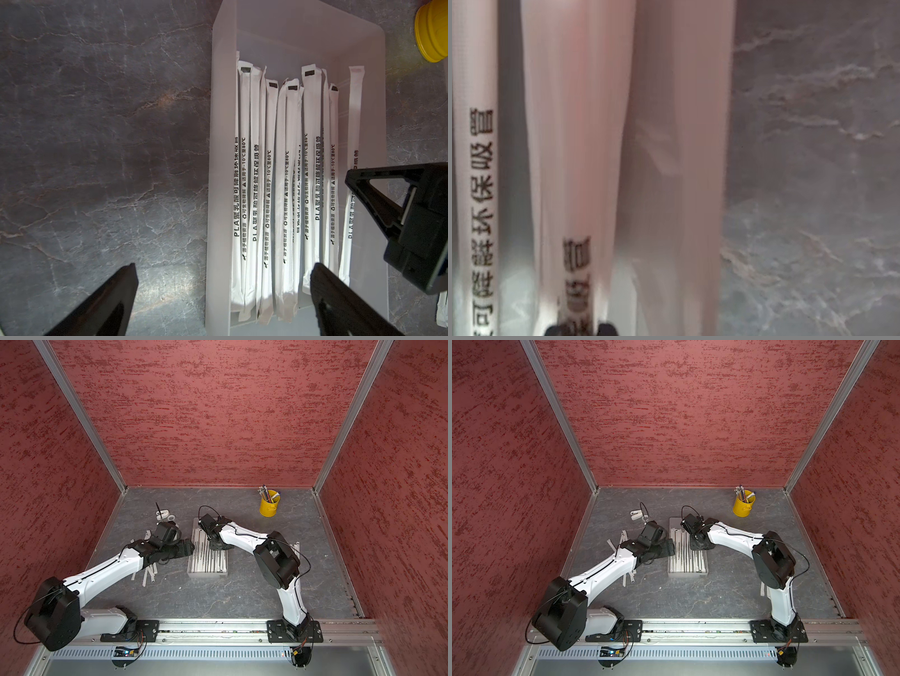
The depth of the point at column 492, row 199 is 11.3 centimeters.
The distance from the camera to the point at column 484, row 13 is 9.8 centimeters.
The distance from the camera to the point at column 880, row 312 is 16.0 centimeters.
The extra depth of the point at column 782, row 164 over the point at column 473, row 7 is 4.4 centimeters.
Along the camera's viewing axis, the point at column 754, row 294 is 14.8 centimeters out.
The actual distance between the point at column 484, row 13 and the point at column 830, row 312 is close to 12.5 centimeters.
